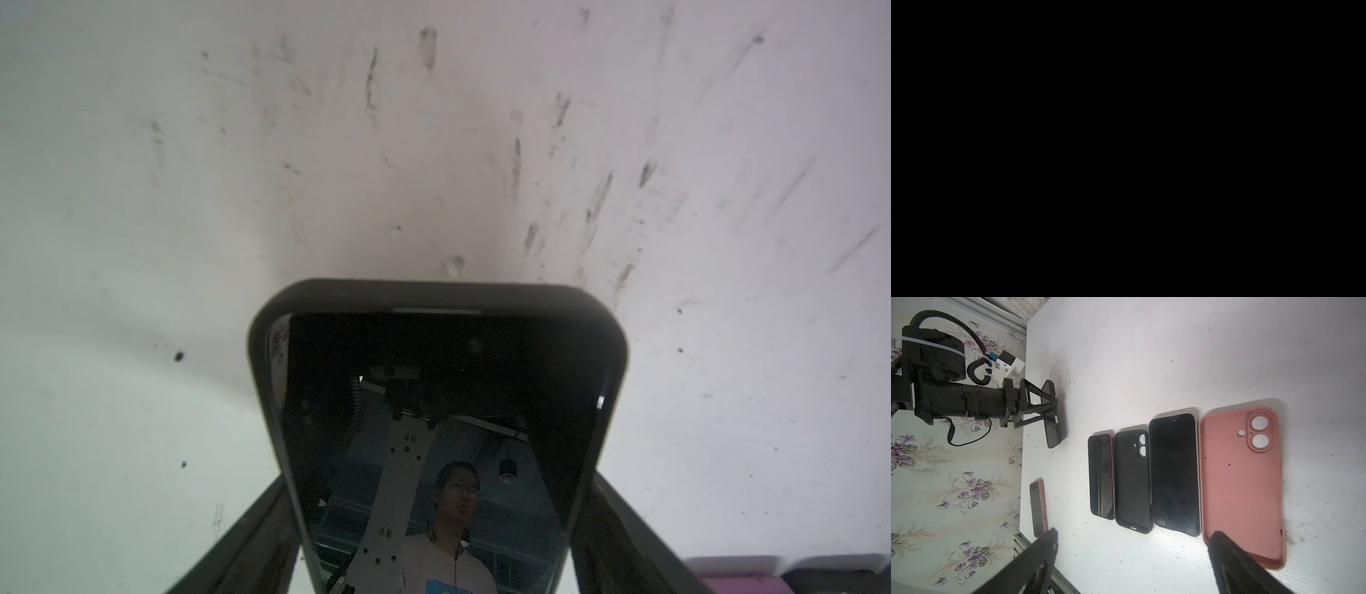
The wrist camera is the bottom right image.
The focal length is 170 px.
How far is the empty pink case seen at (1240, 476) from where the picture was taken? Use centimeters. The depth is 18.4 cm.
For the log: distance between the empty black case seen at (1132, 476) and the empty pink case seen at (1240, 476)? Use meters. Estimated: 0.150 m.
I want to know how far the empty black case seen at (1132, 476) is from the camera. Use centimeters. Estimated at 27.5 cm.
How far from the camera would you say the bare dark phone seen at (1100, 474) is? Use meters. The bare dark phone seen at (1100, 474) sits about 0.318 m away.
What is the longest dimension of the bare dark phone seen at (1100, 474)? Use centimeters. That's around 15.1 cm.
